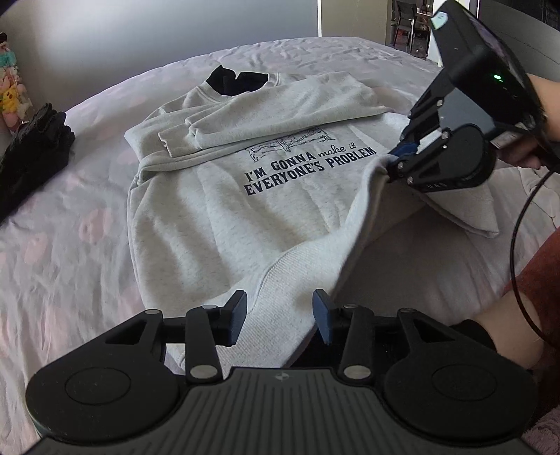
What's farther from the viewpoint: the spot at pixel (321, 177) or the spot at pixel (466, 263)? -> The spot at pixel (321, 177)
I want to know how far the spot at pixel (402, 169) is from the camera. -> 8.8 inches
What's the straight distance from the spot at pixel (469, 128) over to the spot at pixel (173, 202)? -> 13.7 inches
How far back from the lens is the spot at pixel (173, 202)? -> 13.2 inches
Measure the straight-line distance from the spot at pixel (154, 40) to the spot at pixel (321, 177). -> 74.9 inches
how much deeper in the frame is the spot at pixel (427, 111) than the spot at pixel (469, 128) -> 2.1 inches
